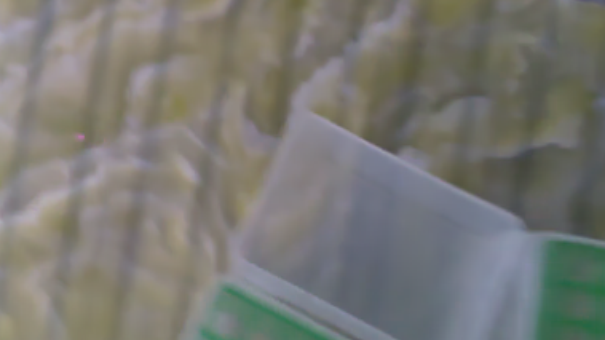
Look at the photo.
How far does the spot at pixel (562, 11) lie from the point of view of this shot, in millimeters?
478
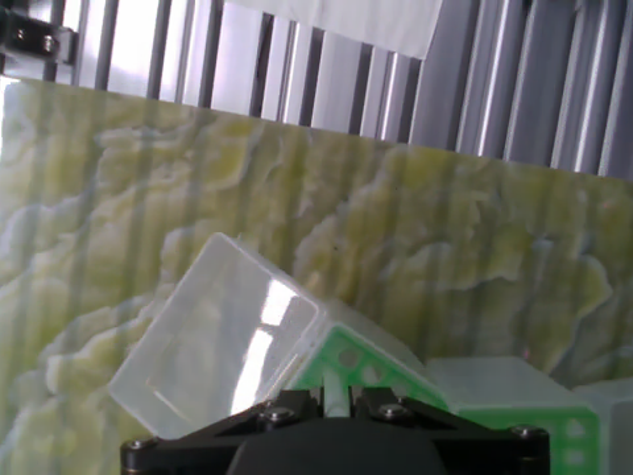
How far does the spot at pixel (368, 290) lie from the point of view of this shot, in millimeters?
483
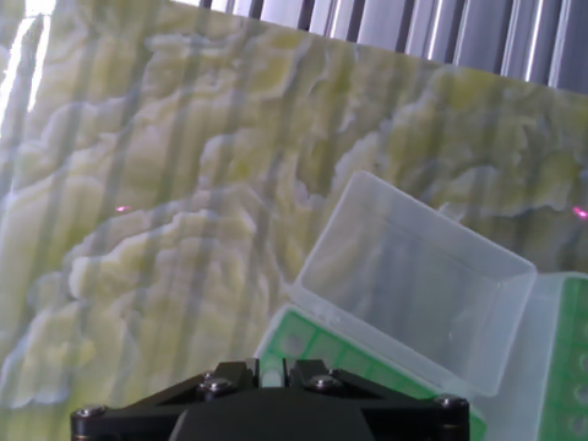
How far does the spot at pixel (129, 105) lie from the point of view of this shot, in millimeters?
429
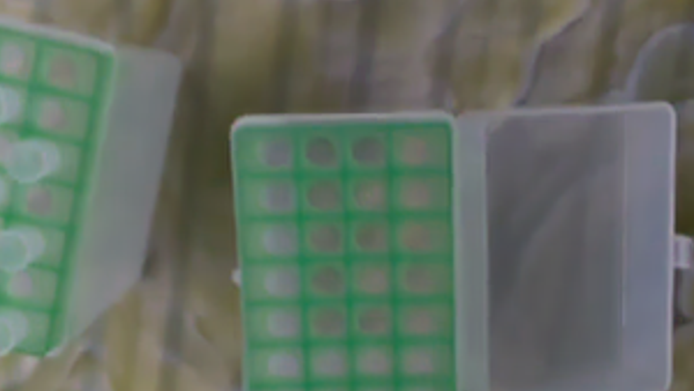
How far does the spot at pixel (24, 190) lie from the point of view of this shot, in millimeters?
407
